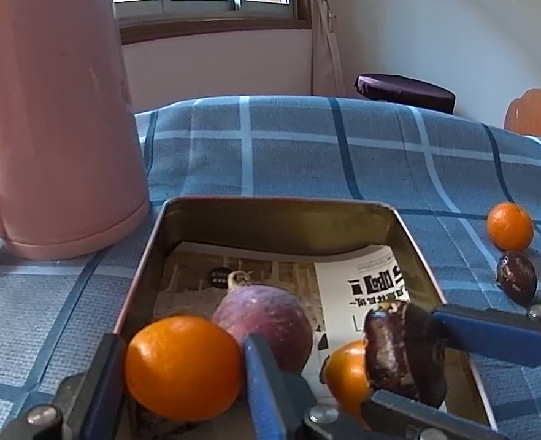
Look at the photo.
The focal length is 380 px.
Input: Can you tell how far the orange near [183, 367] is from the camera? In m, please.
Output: Approx. 0.103 m.
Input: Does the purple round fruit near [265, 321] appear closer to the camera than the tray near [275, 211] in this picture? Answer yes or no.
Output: Yes.
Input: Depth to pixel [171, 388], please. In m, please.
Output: Approx. 0.100 m.
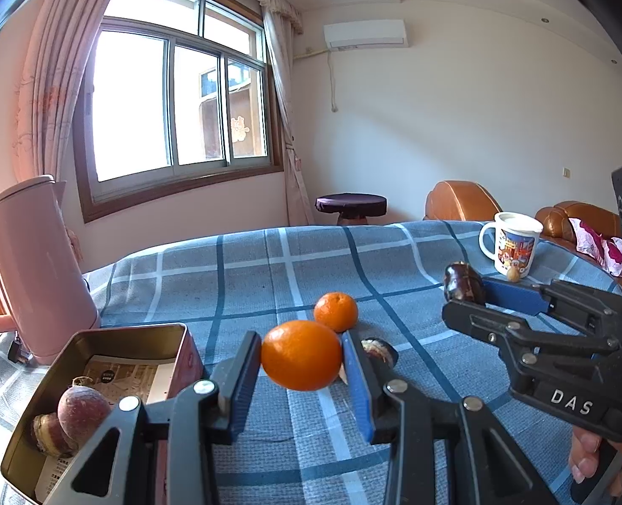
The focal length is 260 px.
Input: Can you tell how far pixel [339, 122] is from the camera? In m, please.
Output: Approx. 2.337 m.
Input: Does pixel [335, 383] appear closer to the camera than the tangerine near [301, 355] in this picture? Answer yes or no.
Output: No.
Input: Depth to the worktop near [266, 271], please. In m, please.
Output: Approx. 0.383 m.
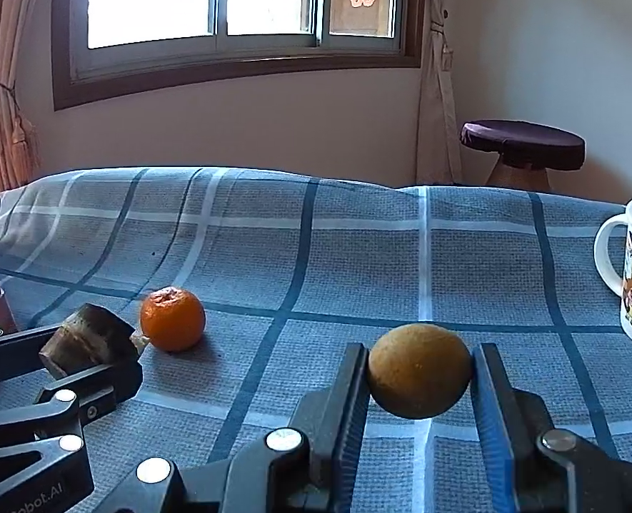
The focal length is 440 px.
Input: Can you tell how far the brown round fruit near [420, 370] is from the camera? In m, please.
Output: Approx. 0.102 m.
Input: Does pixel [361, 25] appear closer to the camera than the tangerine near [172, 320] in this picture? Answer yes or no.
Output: No.
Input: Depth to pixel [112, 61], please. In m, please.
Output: Approx. 1.161 m.
